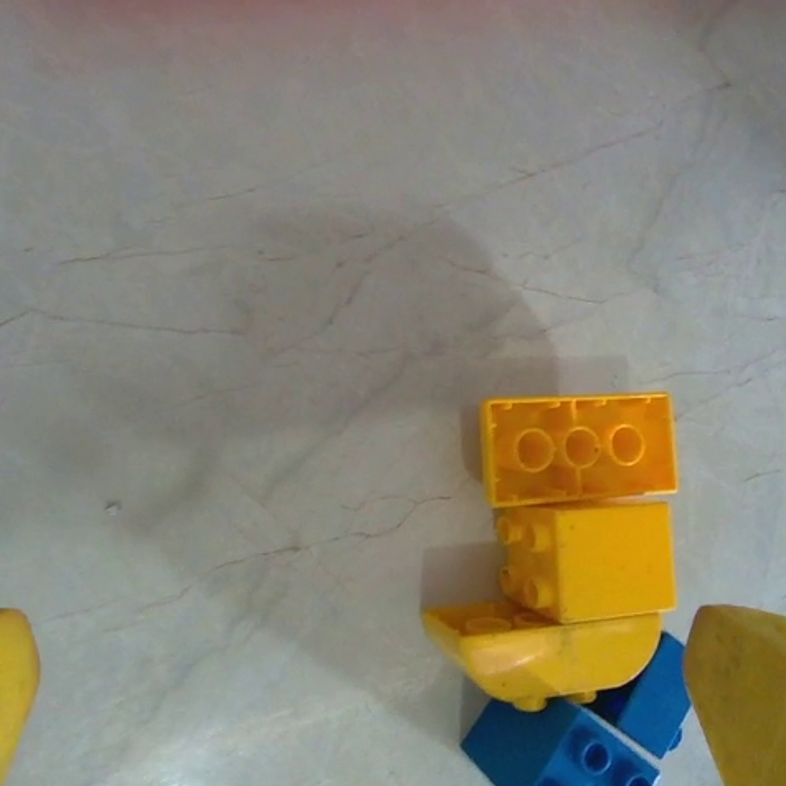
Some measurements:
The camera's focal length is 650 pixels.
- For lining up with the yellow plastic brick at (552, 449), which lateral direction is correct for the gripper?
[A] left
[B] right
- [B]
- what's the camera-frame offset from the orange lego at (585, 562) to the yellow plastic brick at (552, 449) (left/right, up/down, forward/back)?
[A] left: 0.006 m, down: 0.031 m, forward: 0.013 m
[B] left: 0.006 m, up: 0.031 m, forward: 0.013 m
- [B]
